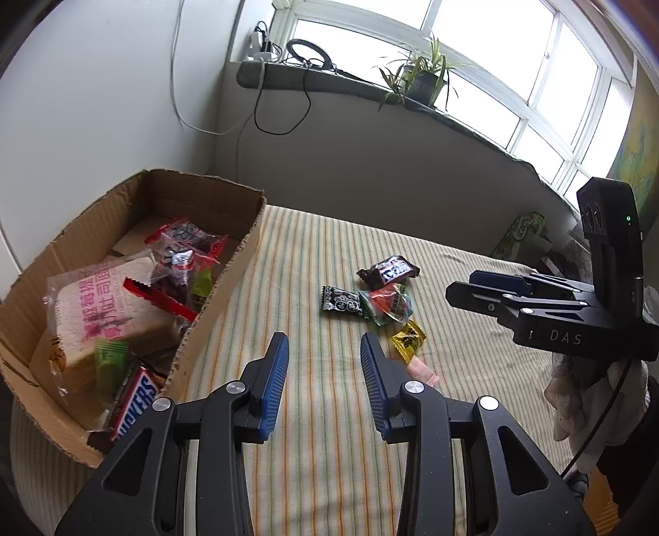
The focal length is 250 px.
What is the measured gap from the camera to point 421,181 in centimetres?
68.6

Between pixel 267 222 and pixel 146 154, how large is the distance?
0.818ft

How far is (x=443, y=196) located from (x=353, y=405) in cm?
74.1

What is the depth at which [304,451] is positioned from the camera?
0.140 m

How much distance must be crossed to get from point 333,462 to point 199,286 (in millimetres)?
158

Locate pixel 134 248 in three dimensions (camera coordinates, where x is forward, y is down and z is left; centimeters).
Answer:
(21.1, -2.7, 20.1)

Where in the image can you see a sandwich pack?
(103, 313)

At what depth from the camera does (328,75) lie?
19.15 inches

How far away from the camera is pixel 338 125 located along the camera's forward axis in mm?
575

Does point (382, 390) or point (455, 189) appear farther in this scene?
point (455, 189)

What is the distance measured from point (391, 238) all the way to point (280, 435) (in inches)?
11.45

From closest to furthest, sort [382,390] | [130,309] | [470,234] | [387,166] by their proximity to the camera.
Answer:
[382,390] → [130,309] → [387,166] → [470,234]

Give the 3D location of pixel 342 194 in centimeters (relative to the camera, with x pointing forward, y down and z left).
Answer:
(71.5, -23.2, -5.3)

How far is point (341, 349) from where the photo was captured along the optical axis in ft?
0.688

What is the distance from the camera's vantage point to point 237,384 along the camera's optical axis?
0.261ft

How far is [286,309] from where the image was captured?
0.732ft

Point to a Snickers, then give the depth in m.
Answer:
(134, 402), 0.102 m

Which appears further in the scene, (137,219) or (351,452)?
(137,219)

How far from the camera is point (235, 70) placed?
45.4 centimetres
